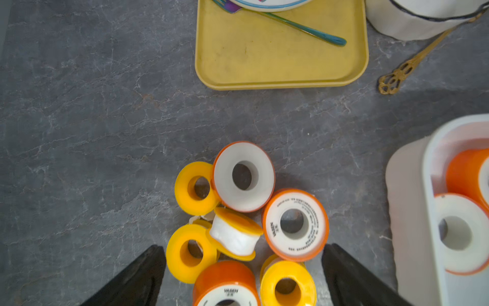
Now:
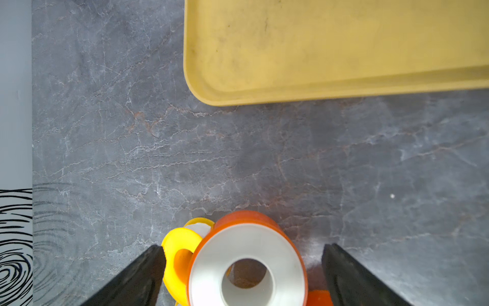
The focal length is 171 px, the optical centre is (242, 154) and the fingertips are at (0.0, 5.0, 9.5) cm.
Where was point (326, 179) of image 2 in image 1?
[279, 129]
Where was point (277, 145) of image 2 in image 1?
[253, 113]
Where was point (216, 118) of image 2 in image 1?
[214, 99]
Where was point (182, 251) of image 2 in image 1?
[196, 177]
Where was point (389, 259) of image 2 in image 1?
[310, 164]
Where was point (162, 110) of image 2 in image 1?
[170, 93]
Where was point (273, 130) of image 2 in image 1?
[250, 105]
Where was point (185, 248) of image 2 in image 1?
[197, 175]
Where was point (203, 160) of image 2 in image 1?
[204, 125]
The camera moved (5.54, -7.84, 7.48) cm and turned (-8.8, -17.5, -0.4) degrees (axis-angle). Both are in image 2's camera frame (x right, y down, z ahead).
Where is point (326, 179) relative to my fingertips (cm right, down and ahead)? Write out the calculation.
In image 1: (279, 129)
Lens distortion: small
With the camera's turn undone = (279, 129) rotated by (8.8, 17.5, 0.4) degrees = (343, 97)
Shift in y = 97 - 179 = -82 px
Pixels from centre = 97 - 154 = -57 px
Depth = (focal length * move down - pixels from centre * move ahead) / shift = (171 * (-7.84) - (-57) * 7.48) / (-82) = (-1340.64 - (-426.36)) / (-82) = -914.28 / (-82) = 11.1 cm
Right of the camera = (x - centre x) * depth / focal length = (326 - 242) * 11.1 / 171 = 5.5 cm
Down from the camera = (y - centre y) * depth / focal length = (179 - 154) * 11.1 / 171 = 1.6 cm
From the fingertips = (right, down, depth) - fingertips = (5.5, 1.6, 11.1) - (0.0, 5.0, 9.5) = (5.5, -3.4, 1.6) cm
Would the fingertips close on that exact spot? no
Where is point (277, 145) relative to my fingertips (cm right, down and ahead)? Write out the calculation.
In image 1: (253, 113)
Lens distortion: small
With the camera's turn undone = (253, 113) rotated by (8.8, 17.5, 0.4) degrees = (311, 80)
Shift in y = 80 - 145 = -65 px
Pixels from centre = 80 - 154 = -74 px
Depth = (focal length * move down - pixels from centre * move ahead) / shift = (171 * (-7.84) - (-74) * 7.48) / (-65) = (-1340.64 - (-553.52)) / (-65) = -787.12 / (-65) = 12.1 cm
Right of the camera = (x - centre x) * depth / focal length = (277 - 242) * 12.1 / 171 = 2.5 cm
Down from the camera = (y - centre y) * depth / focal length = (145 - 154) * 12.1 / 171 = -0.6 cm
From the fingertips = (right, down, depth) - fingertips = (2.5, -0.6, 12.1) - (0.0, 5.0, 9.5) = (2.5, -5.6, 2.6) cm
Would the fingertips close on that exact spot? no
